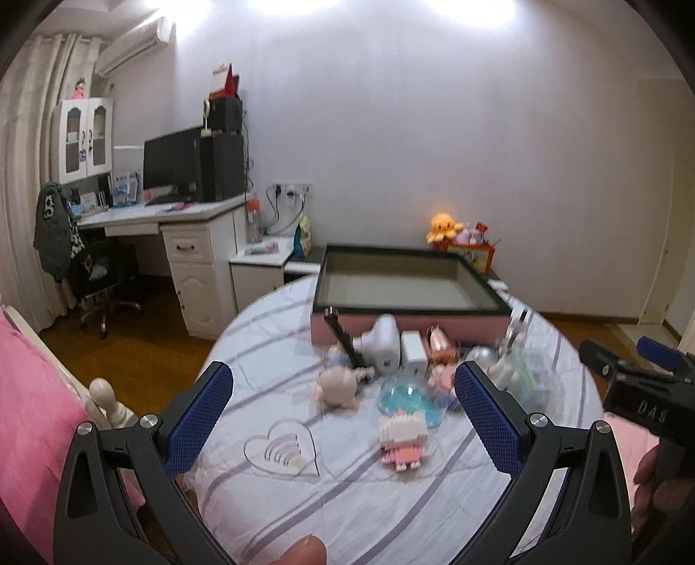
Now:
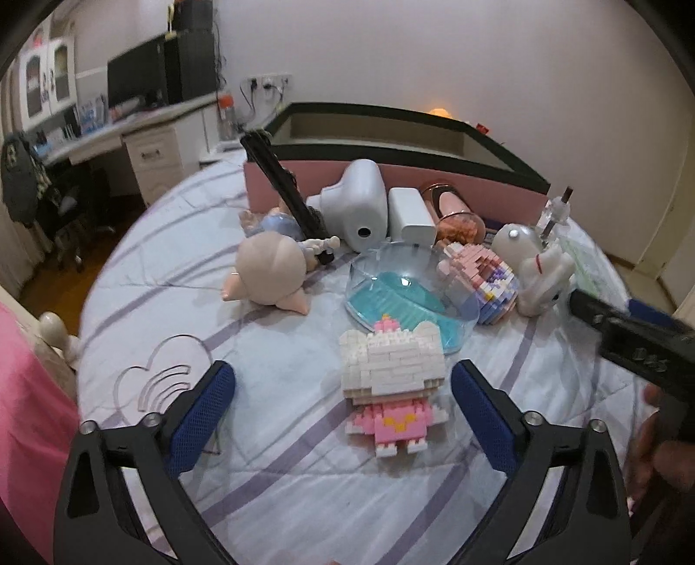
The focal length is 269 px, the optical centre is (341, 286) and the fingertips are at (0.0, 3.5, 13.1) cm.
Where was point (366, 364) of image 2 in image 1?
[390, 429]
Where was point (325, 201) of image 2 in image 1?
[364, 343]
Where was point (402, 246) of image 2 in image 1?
[408, 372]
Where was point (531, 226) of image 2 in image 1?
[496, 343]
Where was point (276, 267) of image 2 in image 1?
[344, 386]
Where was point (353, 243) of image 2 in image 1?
[381, 370]
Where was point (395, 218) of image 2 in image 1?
[404, 353]
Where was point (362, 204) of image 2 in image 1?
[385, 348]
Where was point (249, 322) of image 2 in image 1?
[326, 413]
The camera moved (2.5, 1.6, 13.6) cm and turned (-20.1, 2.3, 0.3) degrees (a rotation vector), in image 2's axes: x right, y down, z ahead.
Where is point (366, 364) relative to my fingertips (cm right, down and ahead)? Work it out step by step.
Same point in image 1: (390, 429)
Lens distortion: too large to triangulate
Estimated depth ≈ 9.7 cm
Right of the camera = (x - centre x) · depth / focal length = (366 - 341) · 9.7 / 269 = 0.9 cm
Down from the camera = (y - centre y) · depth / focal length = (364 - 286) · 9.7 / 269 = 2.8 cm
From the fingertips = (right, down, depth) - fingertips = (0.9, 2.8, 9.7) - (0.0, 3.5, 13.1) = (0.9, -0.7, -3.4) cm
If I closed now, would that point be between the fingertips? maybe
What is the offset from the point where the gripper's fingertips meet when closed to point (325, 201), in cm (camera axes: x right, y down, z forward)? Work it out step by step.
Same point in image 1: (364, 343)
Lens distortion: too large to triangulate
Estimated depth ≈ 17.0 cm
Right of the camera = (x - centre x) · depth / focal length = (325 - 341) · 17.0 / 269 = -1.0 cm
Down from the camera = (y - centre y) · depth / focal length = (201 - 286) · 17.0 / 269 = -5.4 cm
From the fingertips = (right, down, depth) - fingertips = (-1.0, -5.4, 17.0) - (0.0, 3.5, 13.1) = (-1.0, -8.9, 3.9) cm
If I closed now, would that point be between the fingertips? no
